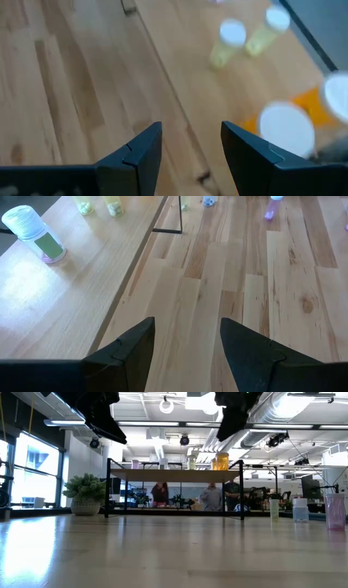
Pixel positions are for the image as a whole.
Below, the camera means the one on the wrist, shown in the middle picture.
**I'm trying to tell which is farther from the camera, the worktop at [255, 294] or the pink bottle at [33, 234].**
worktop

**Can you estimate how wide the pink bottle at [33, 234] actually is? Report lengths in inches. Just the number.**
1.2

